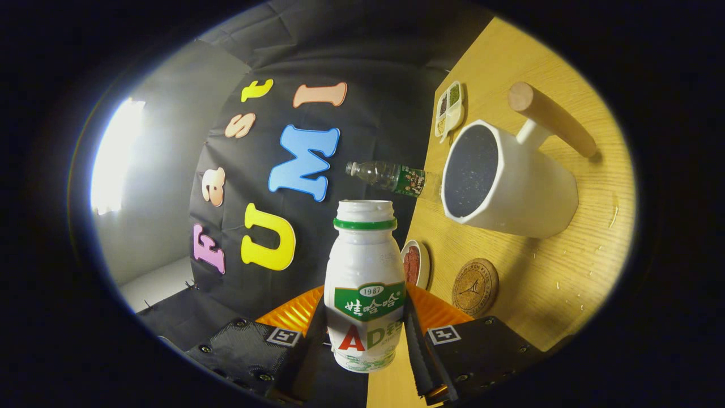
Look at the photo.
For the surface at <413, 119> versus the white juice bottle at <366, 283>, closer to the camera is the white juice bottle at <366, 283>.
The real-world distance between the white juice bottle at <366, 283> and the surface at <413, 119> is approximately 821 mm.
Measured point to point, the surface at <302, 149> and the surface at <209, 213> are 728 mm apart.
From where the picture was taken, the surface at <456, 258> is about 286 mm away.
The nearer to the camera, of the surface at <209, 213> and the surface at <337, 250>, is the surface at <337, 250>.
A straight line from the surface at <285, 173> to the surface at <456, 258> would be 761 mm long.
The range from the camera to the surface at <302, 149> is 746 mm.
